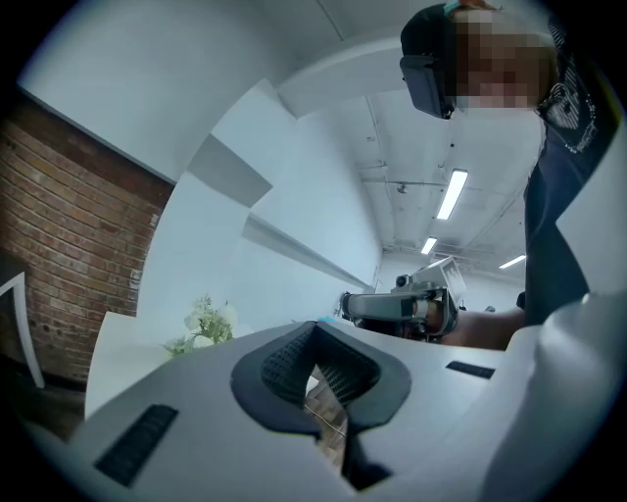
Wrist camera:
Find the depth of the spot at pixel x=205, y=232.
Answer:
The scene depth at the spot at pixel x=205, y=232 is 0.7 m.
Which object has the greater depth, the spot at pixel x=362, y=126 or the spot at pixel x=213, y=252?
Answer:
Between the spot at pixel x=362, y=126 and the spot at pixel x=213, y=252, the one lying at greater depth is the spot at pixel x=362, y=126.
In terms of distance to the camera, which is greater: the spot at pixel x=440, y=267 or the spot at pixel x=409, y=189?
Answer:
Measured from the camera, the farther of the spot at pixel x=440, y=267 and the spot at pixel x=409, y=189 is the spot at pixel x=409, y=189.
